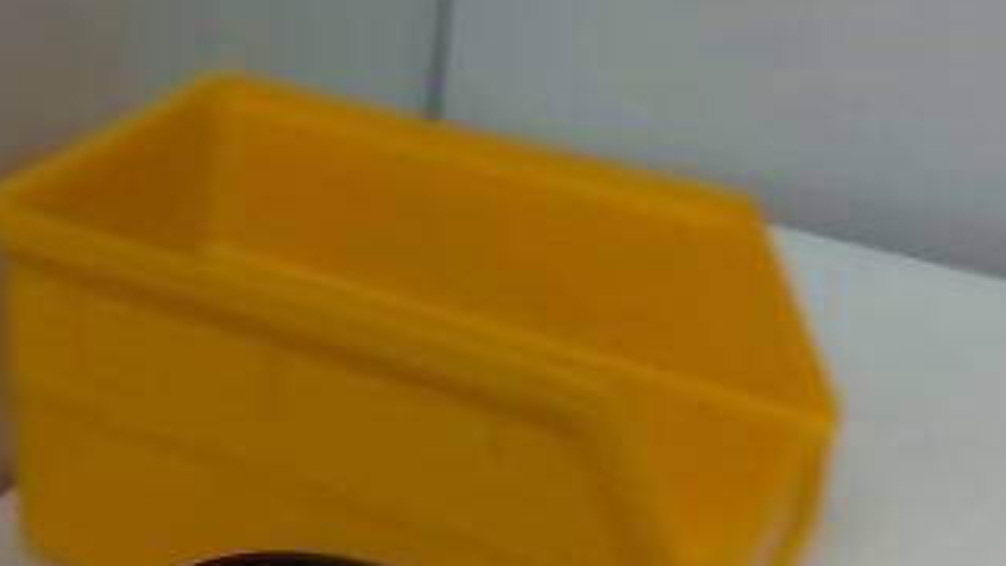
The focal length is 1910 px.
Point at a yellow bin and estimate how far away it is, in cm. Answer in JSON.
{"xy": [407, 372], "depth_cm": 48.3}
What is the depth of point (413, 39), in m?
0.904
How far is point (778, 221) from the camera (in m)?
0.890
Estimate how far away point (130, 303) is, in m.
0.521
